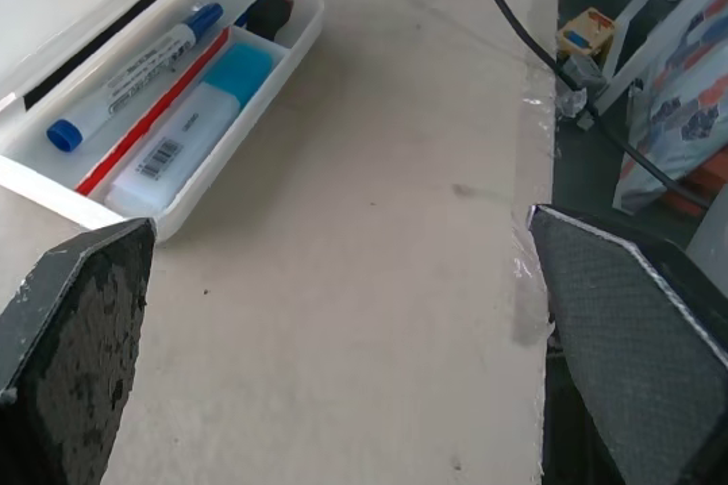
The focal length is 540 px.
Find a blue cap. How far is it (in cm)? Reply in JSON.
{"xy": [243, 69], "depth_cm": 27.3}
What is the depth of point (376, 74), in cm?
30.8
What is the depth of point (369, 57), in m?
0.316
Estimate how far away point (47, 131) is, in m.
0.224
